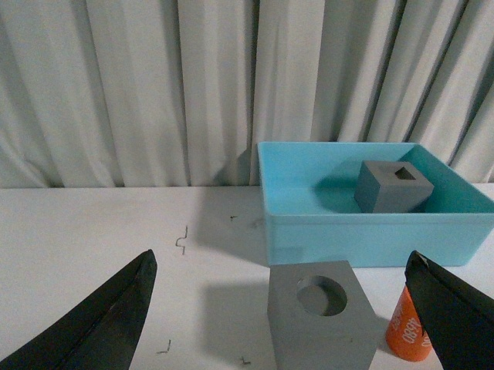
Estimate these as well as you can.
The horizontal and vertical correction to target the round-recess cube is 0.06m to the right and 0.18m down.
For the fingertips to be even with the round-recess cube, the arm must advance 0.11m.
